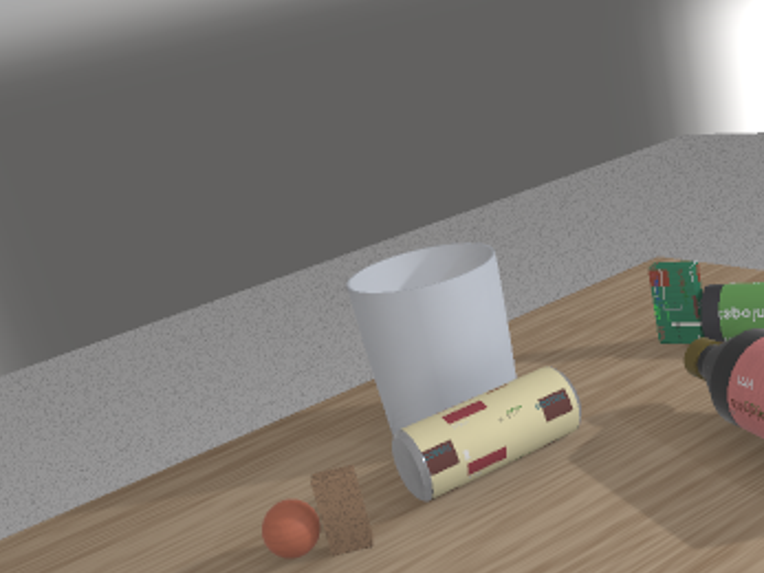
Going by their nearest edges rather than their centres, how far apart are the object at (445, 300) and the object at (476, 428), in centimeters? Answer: 1
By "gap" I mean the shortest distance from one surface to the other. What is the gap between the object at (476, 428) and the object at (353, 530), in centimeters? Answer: 4
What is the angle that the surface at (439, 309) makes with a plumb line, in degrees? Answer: 1
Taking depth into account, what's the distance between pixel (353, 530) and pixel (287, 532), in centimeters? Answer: 4
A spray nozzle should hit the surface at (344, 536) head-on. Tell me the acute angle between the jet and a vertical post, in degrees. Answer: 90
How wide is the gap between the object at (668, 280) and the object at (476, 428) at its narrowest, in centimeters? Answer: 16
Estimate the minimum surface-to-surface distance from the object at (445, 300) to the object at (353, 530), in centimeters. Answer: 11
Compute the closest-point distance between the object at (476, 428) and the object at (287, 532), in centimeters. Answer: 7
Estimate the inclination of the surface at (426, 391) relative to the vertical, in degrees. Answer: 3
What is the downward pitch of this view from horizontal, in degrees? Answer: 15
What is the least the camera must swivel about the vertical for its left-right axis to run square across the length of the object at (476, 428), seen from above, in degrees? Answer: 69
